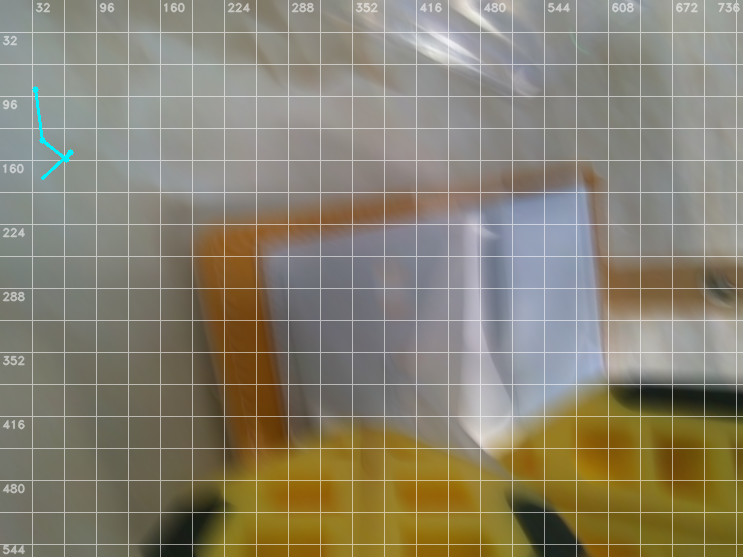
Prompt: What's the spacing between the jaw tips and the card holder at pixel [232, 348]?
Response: 3.4 cm.

